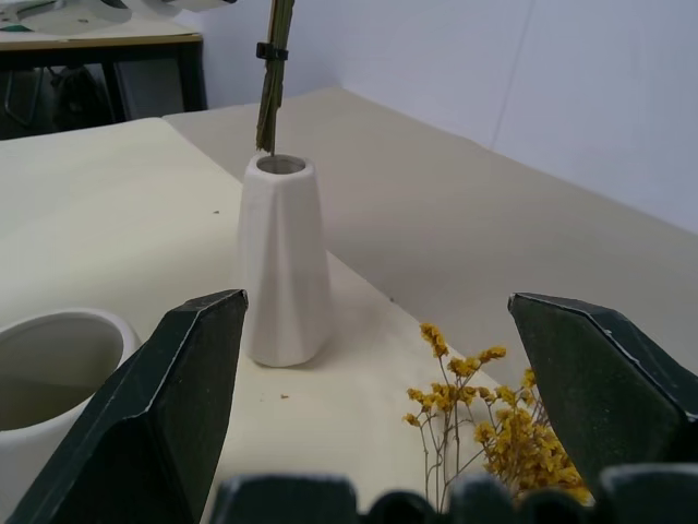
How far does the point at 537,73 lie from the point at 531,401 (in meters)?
0.531

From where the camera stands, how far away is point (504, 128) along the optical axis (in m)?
0.667

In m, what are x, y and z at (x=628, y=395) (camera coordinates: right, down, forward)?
(0.044, 0.021, 0.065)

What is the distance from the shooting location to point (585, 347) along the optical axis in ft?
0.246

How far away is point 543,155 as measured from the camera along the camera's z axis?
0.633m

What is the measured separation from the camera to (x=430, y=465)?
26.3cm

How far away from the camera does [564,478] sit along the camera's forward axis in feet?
0.706

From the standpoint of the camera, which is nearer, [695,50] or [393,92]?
[695,50]

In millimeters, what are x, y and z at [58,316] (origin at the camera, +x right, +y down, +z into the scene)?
(-112, 21, 165)

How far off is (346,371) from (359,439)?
0.185ft

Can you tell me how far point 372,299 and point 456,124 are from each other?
1.510ft

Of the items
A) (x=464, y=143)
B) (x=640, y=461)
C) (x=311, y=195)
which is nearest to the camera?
(x=640, y=461)

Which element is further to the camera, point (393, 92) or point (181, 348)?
point (393, 92)

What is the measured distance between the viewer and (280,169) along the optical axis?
0.280 metres

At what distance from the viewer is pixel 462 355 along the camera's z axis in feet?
1.131

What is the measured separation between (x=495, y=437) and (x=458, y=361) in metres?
0.045

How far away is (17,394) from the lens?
0.159m

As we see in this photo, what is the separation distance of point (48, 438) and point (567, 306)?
145 millimetres

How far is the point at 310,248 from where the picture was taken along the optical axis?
27.9cm

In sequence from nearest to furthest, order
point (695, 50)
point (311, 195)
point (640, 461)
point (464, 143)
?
point (640, 461) → point (311, 195) → point (695, 50) → point (464, 143)

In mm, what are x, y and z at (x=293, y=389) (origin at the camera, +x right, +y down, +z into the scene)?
(-36, 91, 306)

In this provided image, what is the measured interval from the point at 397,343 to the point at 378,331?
1.9 cm

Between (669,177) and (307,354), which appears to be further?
(669,177)
